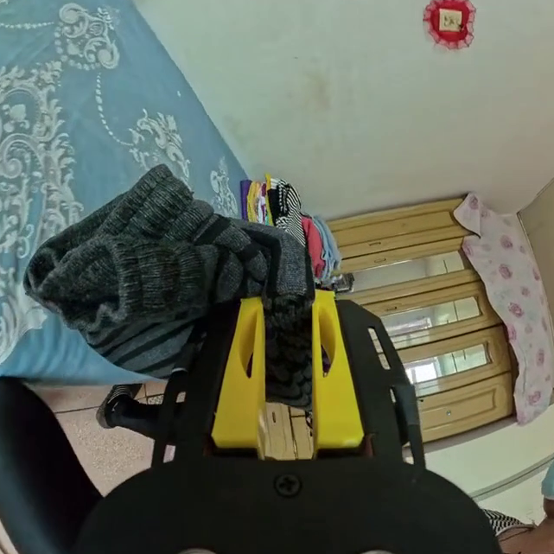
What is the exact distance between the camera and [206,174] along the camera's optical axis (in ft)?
3.195

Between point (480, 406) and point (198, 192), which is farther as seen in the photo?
point (480, 406)

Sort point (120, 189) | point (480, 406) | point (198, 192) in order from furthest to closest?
1. point (480, 406)
2. point (198, 192)
3. point (120, 189)

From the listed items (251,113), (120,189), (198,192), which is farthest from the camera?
(251,113)

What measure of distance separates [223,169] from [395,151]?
3.868ft

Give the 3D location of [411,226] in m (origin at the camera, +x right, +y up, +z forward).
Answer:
(1.242, 0.491, 2.031)

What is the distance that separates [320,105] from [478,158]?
1436mm

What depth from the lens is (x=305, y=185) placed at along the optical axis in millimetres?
1779

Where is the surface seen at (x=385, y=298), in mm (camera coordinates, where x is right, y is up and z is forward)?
(929, -172, 1956)

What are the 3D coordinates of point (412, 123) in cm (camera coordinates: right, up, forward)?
(82.6, 98.8, 121.6)

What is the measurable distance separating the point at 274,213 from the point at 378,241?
3.965ft

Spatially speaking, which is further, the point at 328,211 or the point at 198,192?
the point at 328,211

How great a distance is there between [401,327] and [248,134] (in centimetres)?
186.9

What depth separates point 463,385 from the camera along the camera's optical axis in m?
1.578

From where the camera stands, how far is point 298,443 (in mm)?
1855

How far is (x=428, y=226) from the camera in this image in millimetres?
1990

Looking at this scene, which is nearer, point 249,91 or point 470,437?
point 249,91

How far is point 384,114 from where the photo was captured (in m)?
1.173

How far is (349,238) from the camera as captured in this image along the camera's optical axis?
7.049 feet

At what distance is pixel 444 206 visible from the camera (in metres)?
1.987

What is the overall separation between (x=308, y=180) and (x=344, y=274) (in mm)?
890

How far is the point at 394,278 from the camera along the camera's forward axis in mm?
2036

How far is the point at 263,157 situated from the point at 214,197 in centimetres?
63.7
